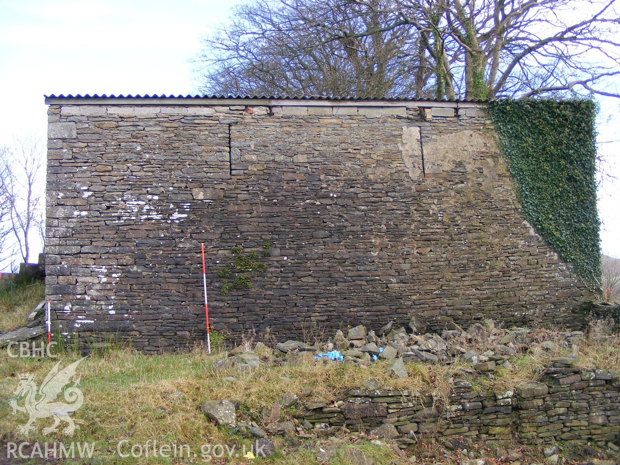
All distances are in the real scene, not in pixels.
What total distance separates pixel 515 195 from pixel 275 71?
9.00 m

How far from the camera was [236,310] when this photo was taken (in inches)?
320

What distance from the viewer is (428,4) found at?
541 inches

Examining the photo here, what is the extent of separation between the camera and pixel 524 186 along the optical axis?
30.6 feet

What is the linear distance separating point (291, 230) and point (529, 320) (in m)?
5.05

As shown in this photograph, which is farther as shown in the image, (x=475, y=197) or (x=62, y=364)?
(x=475, y=197)

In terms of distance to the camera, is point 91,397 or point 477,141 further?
point 477,141

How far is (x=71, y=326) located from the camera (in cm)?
771

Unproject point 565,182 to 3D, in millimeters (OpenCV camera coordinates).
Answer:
(5336, -1056, 9525)

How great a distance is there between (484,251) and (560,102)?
3656 millimetres

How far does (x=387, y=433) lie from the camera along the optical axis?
6.01 meters

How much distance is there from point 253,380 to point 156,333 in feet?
7.94

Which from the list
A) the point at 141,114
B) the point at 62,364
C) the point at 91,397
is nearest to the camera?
the point at 91,397

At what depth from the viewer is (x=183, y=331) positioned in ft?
26.0

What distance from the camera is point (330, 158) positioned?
28.7ft

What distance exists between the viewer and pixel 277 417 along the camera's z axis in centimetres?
583

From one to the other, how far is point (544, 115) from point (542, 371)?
5.49 meters

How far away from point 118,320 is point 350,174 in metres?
4.92

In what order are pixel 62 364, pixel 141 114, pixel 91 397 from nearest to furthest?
1. pixel 91 397
2. pixel 62 364
3. pixel 141 114

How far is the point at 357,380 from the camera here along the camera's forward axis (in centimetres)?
631

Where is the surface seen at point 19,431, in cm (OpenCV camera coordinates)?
(-329, 225, 517)

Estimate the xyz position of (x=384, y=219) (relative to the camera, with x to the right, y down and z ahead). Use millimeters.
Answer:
(1430, -246, 8725)

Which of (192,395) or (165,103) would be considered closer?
(192,395)
